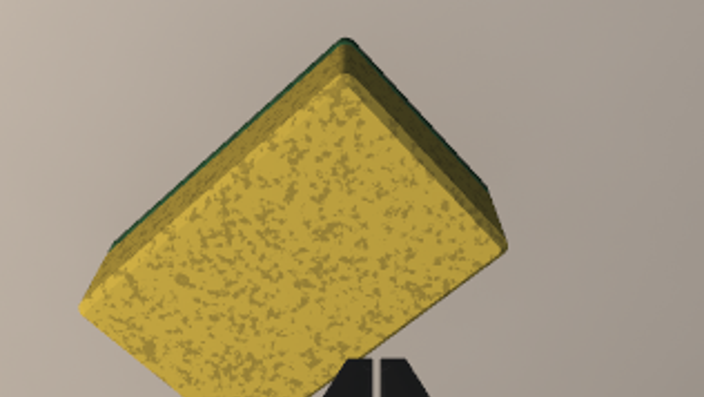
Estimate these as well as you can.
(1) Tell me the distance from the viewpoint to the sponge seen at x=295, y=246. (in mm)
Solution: 192
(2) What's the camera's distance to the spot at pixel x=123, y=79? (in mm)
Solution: 210
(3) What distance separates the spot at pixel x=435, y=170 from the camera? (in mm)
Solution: 185
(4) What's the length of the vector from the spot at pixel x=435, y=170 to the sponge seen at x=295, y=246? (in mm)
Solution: 37
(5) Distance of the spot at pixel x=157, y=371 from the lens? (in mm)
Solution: 207
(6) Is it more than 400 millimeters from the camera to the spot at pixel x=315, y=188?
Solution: no
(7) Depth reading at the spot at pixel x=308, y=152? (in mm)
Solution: 182
